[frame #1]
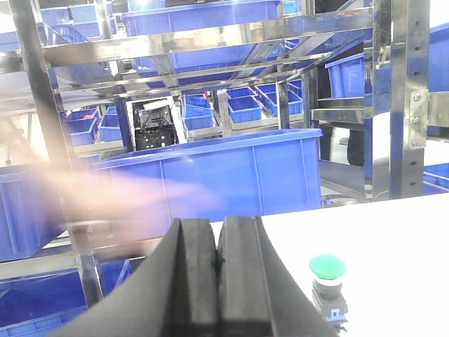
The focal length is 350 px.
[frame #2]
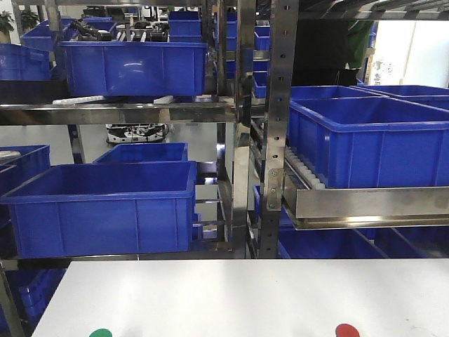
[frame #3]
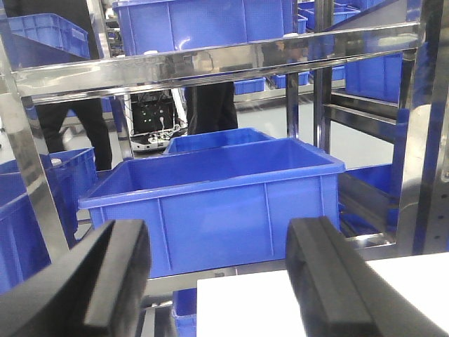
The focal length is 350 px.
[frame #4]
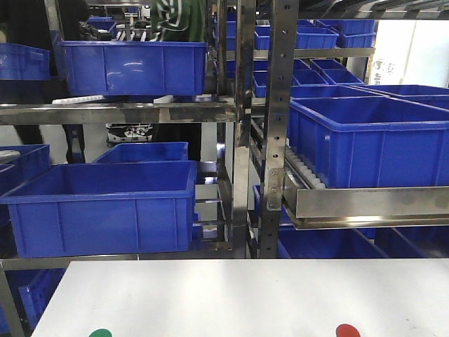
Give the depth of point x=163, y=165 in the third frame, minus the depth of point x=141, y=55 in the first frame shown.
30.2 cm
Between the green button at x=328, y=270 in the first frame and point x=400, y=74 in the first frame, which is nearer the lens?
The green button at x=328, y=270 in the first frame
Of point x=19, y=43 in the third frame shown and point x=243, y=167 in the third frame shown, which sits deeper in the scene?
Point x=243, y=167 in the third frame shown
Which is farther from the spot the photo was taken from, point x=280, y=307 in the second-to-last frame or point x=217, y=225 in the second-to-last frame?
Point x=217, y=225 in the second-to-last frame
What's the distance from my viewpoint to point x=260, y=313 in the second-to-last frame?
48.6 cm
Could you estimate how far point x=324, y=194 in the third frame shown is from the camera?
62.7 cm
